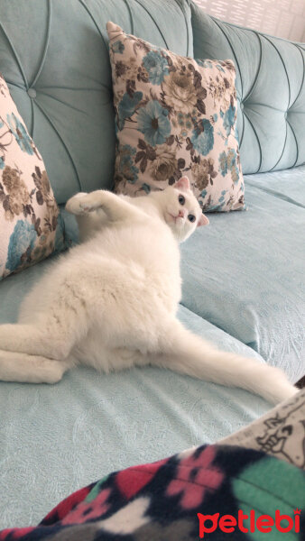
[request] How far back from the lens is the floral throw pillow at pixel [174, 122], in mm? Number only.
[reply] 1094
